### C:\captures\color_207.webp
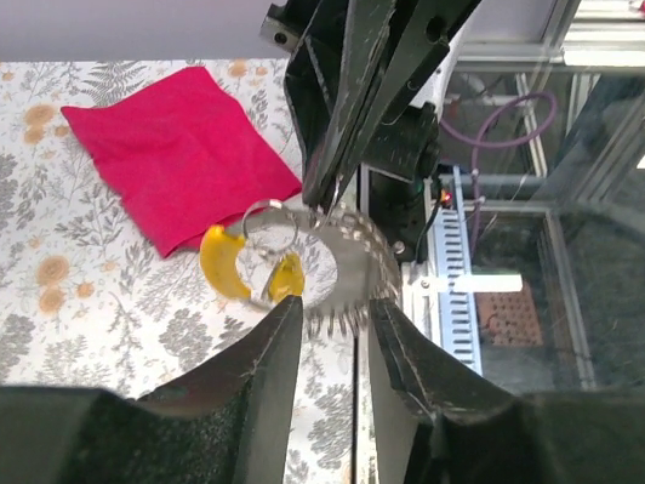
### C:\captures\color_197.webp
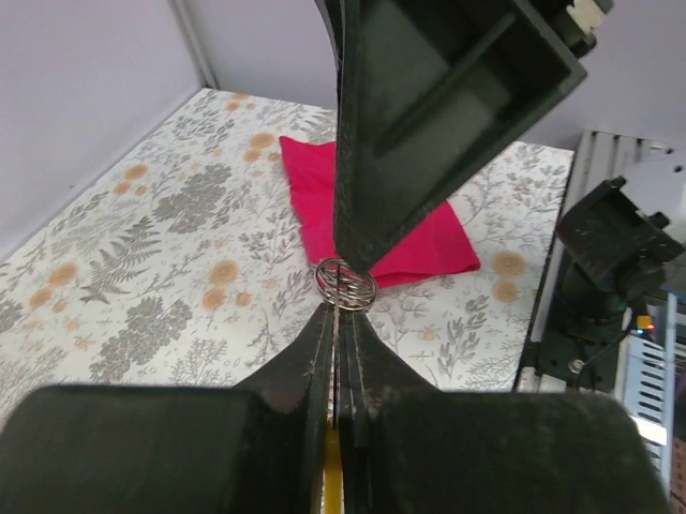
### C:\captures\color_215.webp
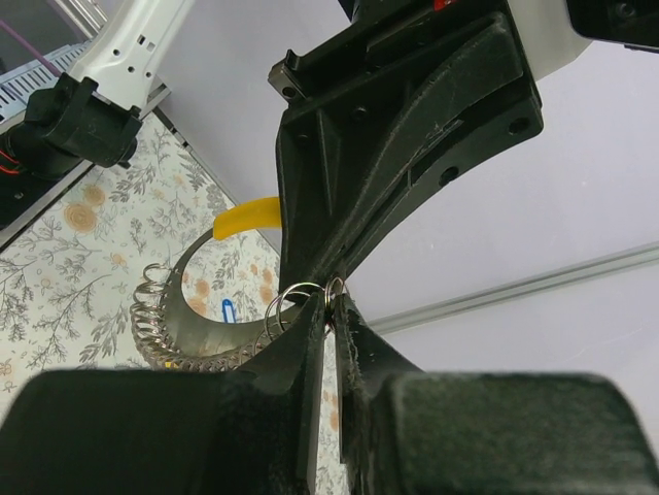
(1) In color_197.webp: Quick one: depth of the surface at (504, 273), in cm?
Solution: Roughly 49.0 cm
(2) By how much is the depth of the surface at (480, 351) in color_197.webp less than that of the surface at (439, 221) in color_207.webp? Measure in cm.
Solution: 14.5 cm
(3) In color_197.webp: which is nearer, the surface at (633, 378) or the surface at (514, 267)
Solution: The surface at (633, 378)
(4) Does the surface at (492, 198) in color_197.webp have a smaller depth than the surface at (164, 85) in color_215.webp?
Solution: Yes
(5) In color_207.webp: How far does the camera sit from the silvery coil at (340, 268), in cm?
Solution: Roughly 18.2 cm
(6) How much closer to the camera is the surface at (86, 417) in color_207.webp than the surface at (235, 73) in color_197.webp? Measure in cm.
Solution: 81.5 cm
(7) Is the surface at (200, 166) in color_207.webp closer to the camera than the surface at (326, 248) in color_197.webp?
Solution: No
